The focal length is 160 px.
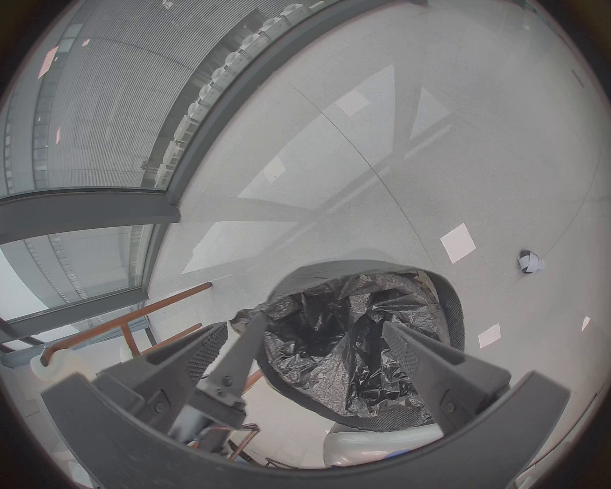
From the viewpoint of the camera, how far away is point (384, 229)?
1.103 ft

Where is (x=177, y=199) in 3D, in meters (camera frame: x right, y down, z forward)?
(-0.642, -0.229, 0.688)

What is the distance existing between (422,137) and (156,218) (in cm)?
101.7

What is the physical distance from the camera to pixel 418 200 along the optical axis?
0.966ft

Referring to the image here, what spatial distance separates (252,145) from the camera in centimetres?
46.6

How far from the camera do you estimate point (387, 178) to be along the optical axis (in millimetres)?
319

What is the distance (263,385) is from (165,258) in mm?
942

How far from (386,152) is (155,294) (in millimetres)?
1829

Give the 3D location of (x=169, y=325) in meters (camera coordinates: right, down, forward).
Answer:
(-1.183, 0.700, 1.096)

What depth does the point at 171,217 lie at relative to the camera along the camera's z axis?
675mm

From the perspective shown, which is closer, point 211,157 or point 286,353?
point 286,353

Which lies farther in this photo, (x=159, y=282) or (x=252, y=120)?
(x=159, y=282)

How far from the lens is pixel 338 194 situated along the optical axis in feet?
1.224

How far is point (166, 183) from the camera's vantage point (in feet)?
2.103

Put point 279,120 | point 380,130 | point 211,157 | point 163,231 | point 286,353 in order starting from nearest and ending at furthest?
point 286,353 → point 380,130 → point 279,120 → point 211,157 → point 163,231

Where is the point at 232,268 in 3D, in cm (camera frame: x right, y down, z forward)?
(-26.4, 8.5, 57.0)

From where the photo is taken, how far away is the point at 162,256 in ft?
2.938

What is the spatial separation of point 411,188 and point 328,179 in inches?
7.43

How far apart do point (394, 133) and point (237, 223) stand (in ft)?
1.688

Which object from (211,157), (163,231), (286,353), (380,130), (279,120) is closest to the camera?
(286,353)

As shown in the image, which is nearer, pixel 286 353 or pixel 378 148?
pixel 286 353

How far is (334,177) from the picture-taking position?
0.371 metres

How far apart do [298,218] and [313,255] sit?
104 mm
